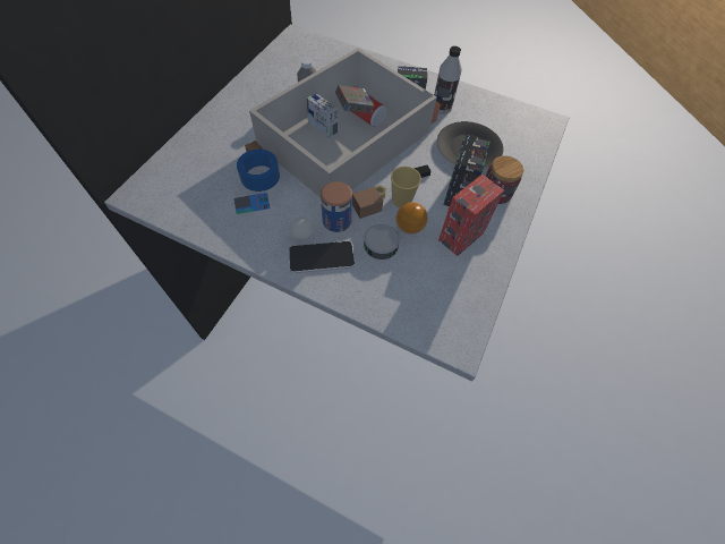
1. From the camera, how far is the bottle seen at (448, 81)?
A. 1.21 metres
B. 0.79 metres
A
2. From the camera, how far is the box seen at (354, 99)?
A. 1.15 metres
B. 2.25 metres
A
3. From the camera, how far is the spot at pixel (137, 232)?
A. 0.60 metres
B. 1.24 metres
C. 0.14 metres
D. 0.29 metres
B
